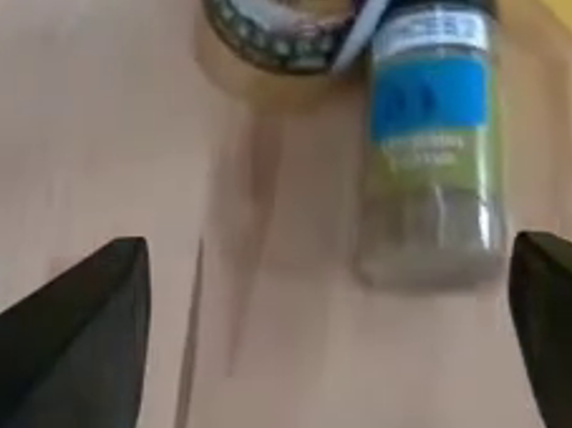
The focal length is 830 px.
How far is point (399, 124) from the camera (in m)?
0.247
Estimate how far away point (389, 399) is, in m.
0.249
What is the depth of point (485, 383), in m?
0.256
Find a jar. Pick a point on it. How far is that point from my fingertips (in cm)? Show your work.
Where the fingertips would meet: at (352, 283), depth ≈ 10.9 cm
Jar: at (434, 230), depth ≈ 23.1 cm
Forward = object depth − fingertip depth = 23.1 − 10.9 = 12.2 cm
Right of the fingertips ≈ 3.5 cm
Down from the fingertips ≈ 0.6 cm
Distance = √(forward² + right² + down²) = √(12.2² + 3.5² + 0.6²) = 12.7 cm
